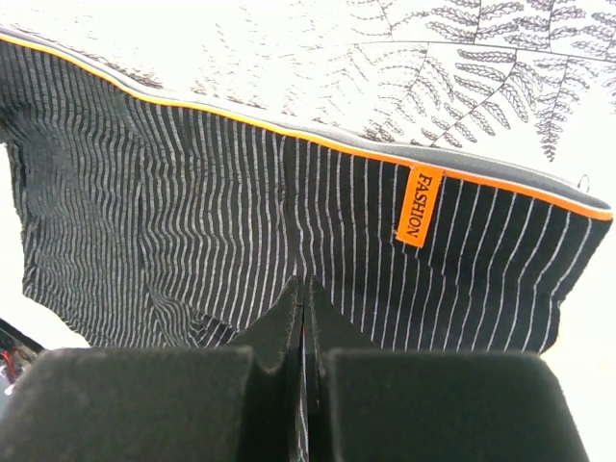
Toward which side of the frame must the striped cloth at <169, 217> be moved to get to the orange label? Say left or right.

right

For the orange label to reach the striped cloth at <169, 217>, which depth direction relative to the camera is needed: farther or closer?

farther

Is the orange label wider than what fits between fingers that open to 24 millimeters?

no

